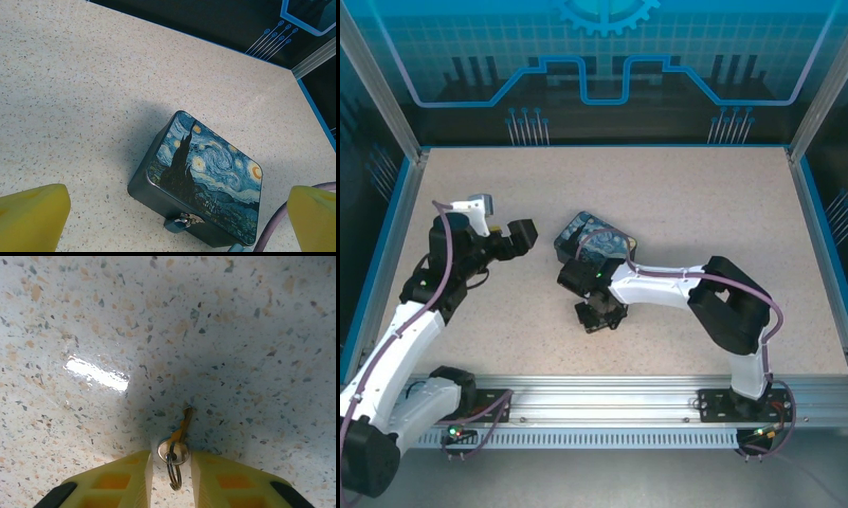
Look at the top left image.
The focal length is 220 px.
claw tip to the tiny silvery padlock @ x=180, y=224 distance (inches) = 9.2
